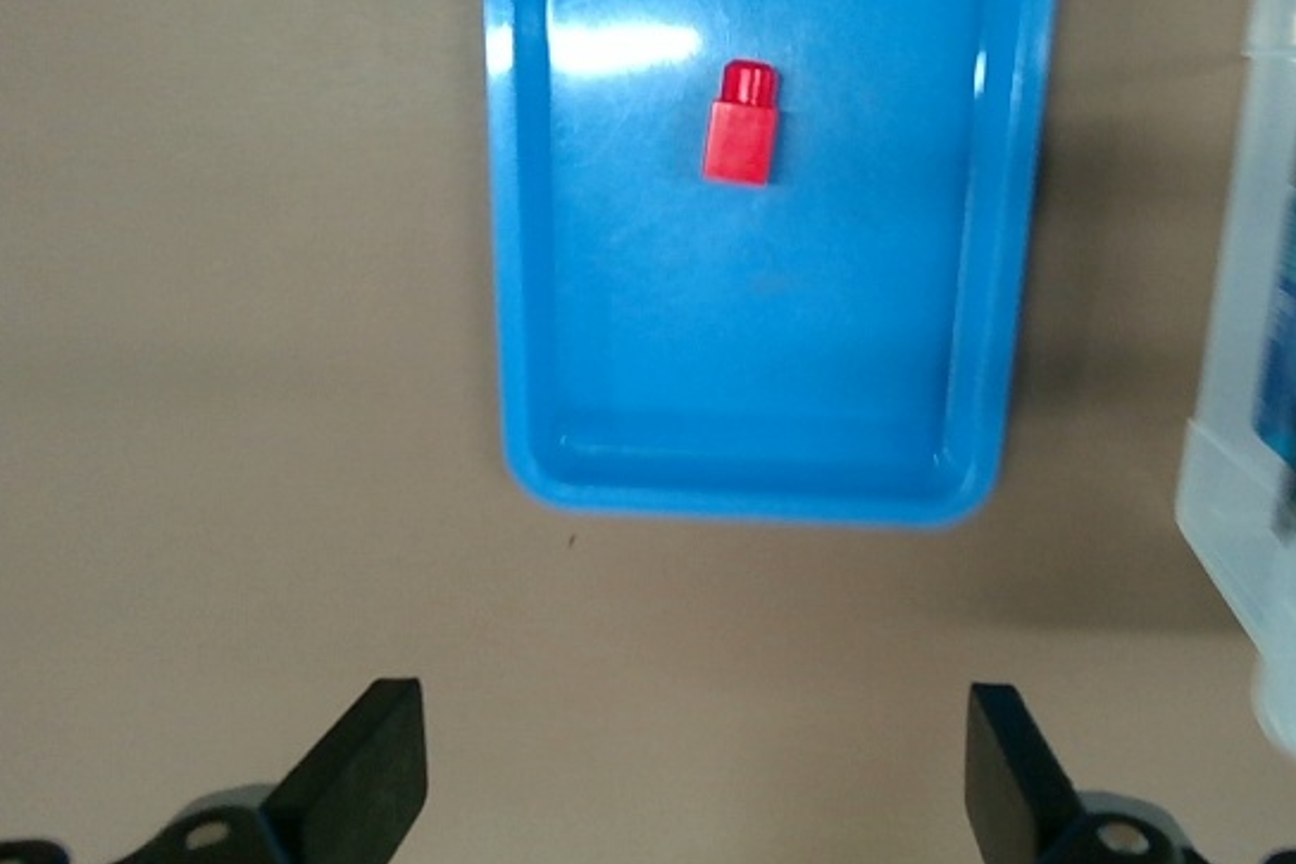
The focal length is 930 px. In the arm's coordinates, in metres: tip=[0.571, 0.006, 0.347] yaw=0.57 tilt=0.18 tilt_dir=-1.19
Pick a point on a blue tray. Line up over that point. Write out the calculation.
Blue tray: pixel (784, 348)
Spot straight below the gripper: (754, 336)
Offset right in the picture ≈ 0.017 m
Offset up in the picture ≈ -0.007 m
Picture right, in the arm's axes = (cos(yaw), sin(yaw)) = (cos(0.57), sin(0.57)) = (0.842, 0.540)
Picture up, in the arm's axes = (-sin(yaw), cos(yaw)) = (-0.540, 0.842)
Move = offset right · picture right + offset up · picture up = 0.017 · (0.842, 0.540) + (-0.007) · (-0.540, 0.842) = (0.018, 0.003) m
Goal = tip + move = (0.571, 0.006) + (0.018, 0.003) = (0.589, 0.009) m
Distance to move = √(0.018² + 0.003²) = 0.018 m
Already lined up (within 0.02 m)? 0.018 < 0.02, so yes
